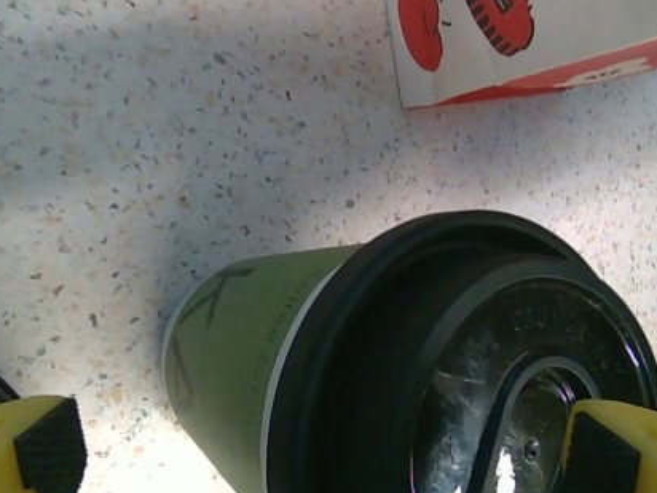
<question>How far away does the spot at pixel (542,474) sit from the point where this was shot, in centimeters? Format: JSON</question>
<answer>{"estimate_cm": 11.9}</answer>
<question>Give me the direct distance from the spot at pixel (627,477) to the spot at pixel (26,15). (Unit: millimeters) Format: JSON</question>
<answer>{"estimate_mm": 189}</answer>
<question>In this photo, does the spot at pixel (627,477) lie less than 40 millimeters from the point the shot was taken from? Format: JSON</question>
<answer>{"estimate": false}</answer>
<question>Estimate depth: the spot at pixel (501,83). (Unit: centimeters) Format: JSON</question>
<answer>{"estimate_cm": 21.2}</answer>
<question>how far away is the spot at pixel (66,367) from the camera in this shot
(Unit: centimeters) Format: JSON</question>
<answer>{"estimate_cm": 18.8}</answer>
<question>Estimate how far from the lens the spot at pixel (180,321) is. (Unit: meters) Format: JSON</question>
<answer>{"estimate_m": 0.193}</answer>
